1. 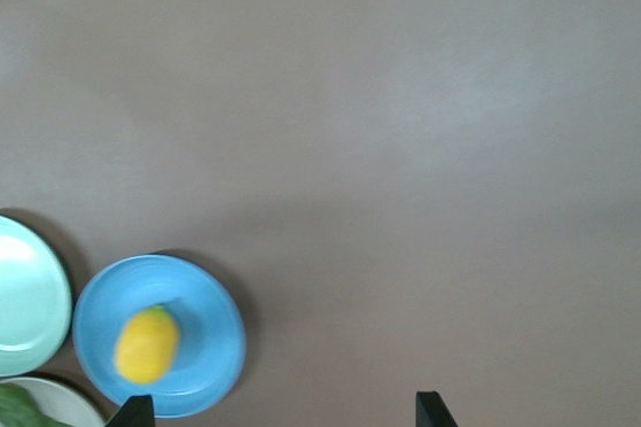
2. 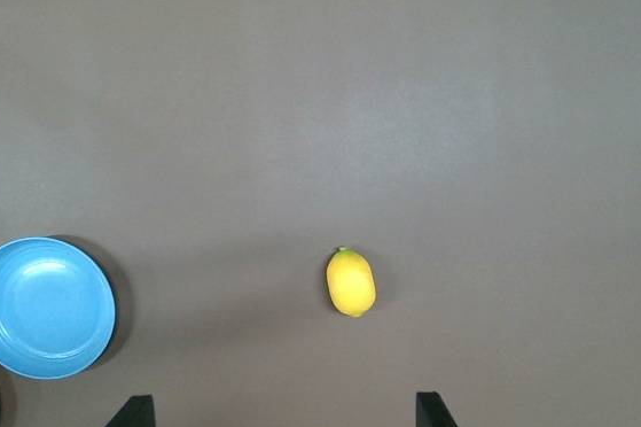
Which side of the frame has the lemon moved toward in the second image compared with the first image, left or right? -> right
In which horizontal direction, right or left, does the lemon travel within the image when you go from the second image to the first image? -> left
